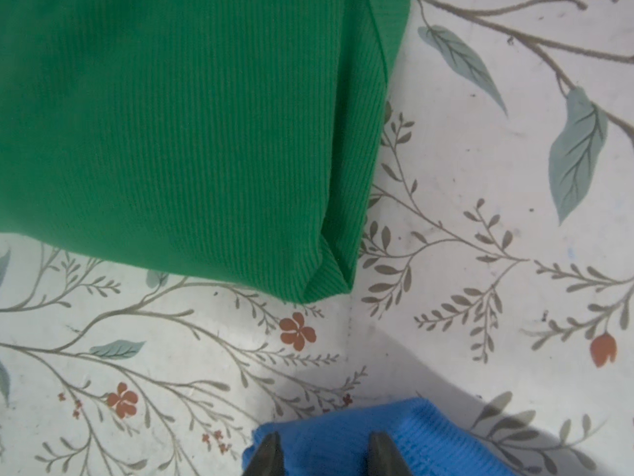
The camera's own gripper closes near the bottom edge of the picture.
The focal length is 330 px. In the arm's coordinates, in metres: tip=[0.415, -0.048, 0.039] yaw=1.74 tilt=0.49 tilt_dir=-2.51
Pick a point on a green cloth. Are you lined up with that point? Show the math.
Green cloth: pixel (148, 120)
Where the gripper would land: (348, 399)
Gap right in the picture ≈ -0.047 m
Gap up in the picture ≈ 0.088 m
Picture right, in the arm's axes = (cos(yaw), sin(yaw)) = (cos(1.74), sin(1.74)) = (-0.168, 0.986)
Picture up, in the arm's axes = (-sin(yaw), cos(yaw)) = (-0.986, -0.168)
Move = gap right · picture right + gap up · picture up = -0.047 · (-0.168, 0.986) + 0.088 · (-0.986, -0.168) = (-0.079, -0.061) m
Target = tip + move = (0.415, -0.048) + (-0.079, -0.061) = (0.336, -0.109) m
Distance to move = √((-0.079)² + (-0.061)²) = 0.100 m
Lined up (within 0.02 m)? 0.100 ≥ 0.02, so no
